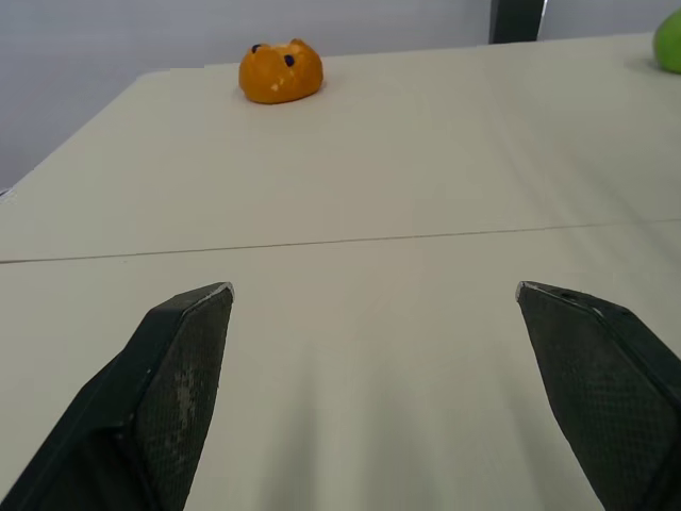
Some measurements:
The real-world width of the orange toy is close to 2.2 inches.
Judging from the image, the orange toy is about 3.3 inches long.
The z-distance from the camera to the orange toy is 15.7 inches.
